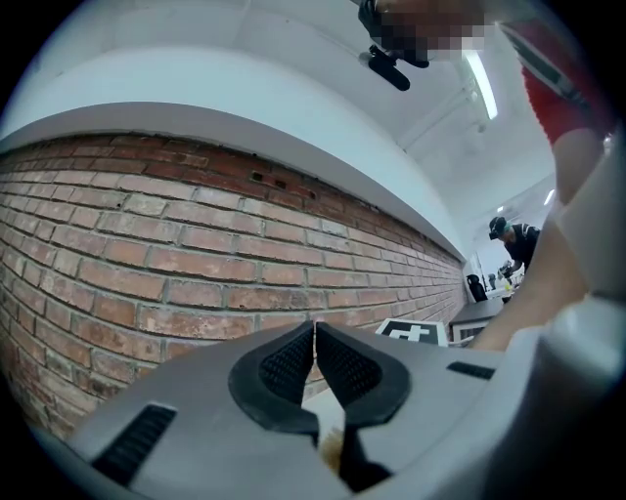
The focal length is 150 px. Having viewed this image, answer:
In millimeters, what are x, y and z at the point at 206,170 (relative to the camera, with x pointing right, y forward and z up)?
(-301, 336, 227)

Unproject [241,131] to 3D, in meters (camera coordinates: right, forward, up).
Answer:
(-0.199, 0.320, 0.331)

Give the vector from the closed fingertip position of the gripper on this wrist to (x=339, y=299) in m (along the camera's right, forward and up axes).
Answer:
(0.071, 0.305, -0.091)

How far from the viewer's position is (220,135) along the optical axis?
12.51 inches

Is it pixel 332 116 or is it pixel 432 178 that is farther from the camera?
pixel 432 178

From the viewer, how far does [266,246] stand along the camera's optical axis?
358 millimetres

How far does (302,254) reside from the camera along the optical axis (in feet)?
1.330

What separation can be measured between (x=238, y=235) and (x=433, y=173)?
11.536ft

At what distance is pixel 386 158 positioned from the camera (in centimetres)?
80.3

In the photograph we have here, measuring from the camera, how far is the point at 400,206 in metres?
0.662

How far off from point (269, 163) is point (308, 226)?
267 mm

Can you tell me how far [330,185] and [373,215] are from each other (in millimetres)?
276

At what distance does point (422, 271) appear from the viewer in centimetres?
81.2

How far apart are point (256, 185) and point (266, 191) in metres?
0.037

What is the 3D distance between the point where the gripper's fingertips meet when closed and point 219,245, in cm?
29.4

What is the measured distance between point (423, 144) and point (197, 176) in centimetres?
293.2

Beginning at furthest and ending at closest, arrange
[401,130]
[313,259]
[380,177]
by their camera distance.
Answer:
[401,130]
[380,177]
[313,259]

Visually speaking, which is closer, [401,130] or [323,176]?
[323,176]

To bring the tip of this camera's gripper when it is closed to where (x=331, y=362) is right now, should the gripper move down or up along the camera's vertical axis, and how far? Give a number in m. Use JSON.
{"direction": "down", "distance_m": 0.023}

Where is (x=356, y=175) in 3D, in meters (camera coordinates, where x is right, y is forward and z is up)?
(0.159, 0.494, 0.274)

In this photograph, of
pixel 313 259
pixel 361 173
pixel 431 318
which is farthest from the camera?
pixel 431 318

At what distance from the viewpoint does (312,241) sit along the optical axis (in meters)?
0.440

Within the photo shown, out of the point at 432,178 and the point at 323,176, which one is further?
the point at 432,178

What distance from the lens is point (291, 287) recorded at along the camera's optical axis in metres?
0.353

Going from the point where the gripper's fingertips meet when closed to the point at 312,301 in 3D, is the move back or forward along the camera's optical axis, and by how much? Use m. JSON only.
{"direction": "forward", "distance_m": 0.258}

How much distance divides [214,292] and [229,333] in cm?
8.7

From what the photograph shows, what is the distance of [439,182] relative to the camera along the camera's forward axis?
95.37 inches
